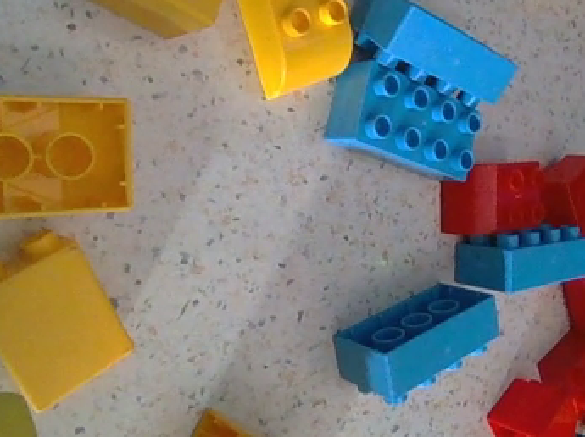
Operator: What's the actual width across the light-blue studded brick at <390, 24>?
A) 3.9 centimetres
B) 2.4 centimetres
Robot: B
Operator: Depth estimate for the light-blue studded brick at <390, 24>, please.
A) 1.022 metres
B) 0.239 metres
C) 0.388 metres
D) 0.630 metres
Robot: B
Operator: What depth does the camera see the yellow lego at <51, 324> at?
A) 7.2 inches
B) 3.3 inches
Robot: A
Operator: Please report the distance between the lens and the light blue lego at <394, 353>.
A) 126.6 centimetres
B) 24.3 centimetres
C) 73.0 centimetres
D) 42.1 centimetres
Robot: B
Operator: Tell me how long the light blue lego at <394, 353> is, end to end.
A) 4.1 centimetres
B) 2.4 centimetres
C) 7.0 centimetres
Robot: C
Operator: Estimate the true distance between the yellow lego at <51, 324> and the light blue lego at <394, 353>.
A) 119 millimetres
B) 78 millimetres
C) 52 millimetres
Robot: A
